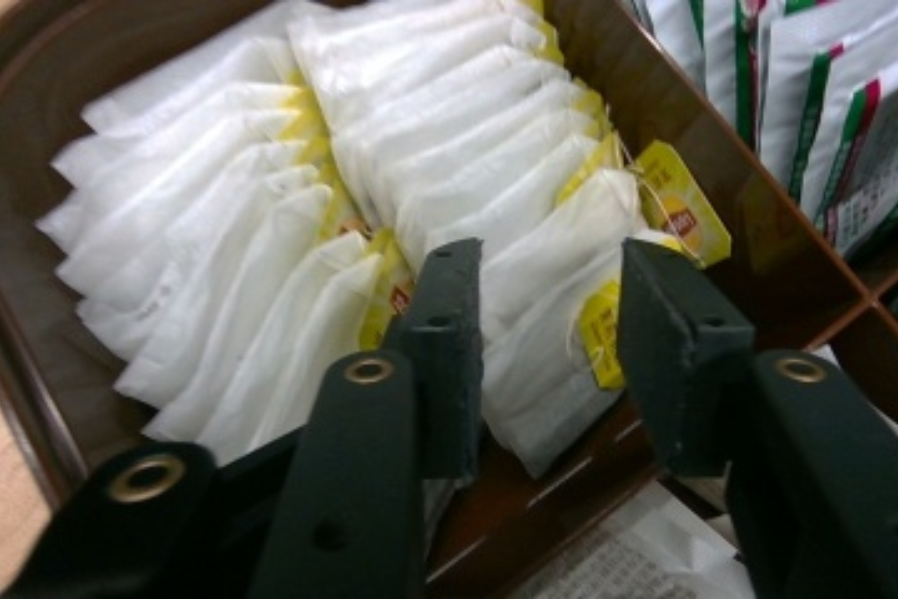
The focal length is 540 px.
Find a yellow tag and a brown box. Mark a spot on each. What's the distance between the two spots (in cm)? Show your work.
Yellow tag: pixel (677, 208), depth: about 13.3 cm
Brown box: pixel (68, 46), depth: about 9.8 cm
Gap in the image plane: about 12.4 cm
Depth gap = 13.3 - 9.8 = 3.5 cm
Straight-line distance = sqrt(gap in the image plane^2 + depth gap^2) = sqrt(12.4^2 + 3.5^2) = 12.9 cm
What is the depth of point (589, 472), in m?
0.114
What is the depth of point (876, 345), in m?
0.101
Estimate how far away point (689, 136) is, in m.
0.120
